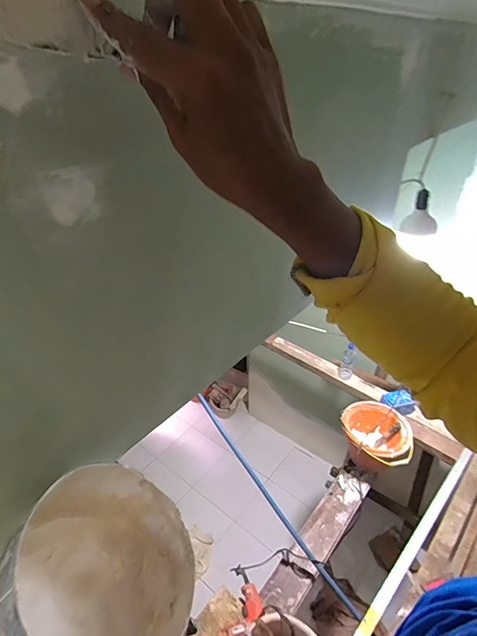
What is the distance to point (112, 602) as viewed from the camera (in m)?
0.383

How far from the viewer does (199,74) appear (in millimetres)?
223

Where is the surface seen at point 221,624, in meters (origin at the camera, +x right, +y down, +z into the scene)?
(-0.053, 0.980, 1.257)

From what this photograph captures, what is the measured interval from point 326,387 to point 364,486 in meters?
0.975

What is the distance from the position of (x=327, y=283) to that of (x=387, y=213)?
33.40 inches

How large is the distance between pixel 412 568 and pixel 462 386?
4.629ft

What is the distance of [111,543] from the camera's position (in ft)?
1.404

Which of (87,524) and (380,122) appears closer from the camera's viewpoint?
(87,524)

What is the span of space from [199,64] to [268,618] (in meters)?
1.362

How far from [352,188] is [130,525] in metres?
0.905

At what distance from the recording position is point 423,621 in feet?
1.664

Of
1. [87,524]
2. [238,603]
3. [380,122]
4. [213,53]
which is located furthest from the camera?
[238,603]

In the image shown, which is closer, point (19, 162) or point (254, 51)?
point (254, 51)

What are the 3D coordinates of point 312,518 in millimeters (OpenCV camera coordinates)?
(298, 811, 1583)

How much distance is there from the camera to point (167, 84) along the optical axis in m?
0.233

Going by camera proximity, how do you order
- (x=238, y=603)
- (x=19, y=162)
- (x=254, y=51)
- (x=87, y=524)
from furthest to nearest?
1. (x=238, y=603)
2. (x=87, y=524)
3. (x=19, y=162)
4. (x=254, y=51)

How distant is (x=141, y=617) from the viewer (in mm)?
389

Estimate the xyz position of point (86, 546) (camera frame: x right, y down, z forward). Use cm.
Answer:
(-15.7, 23.6, 40.5)

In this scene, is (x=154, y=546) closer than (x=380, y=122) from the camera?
Yes

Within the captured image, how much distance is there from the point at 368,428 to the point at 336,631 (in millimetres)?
1355

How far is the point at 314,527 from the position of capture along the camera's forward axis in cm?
155.3

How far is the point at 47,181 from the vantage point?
295 mm

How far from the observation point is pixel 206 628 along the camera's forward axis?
4.080 ft
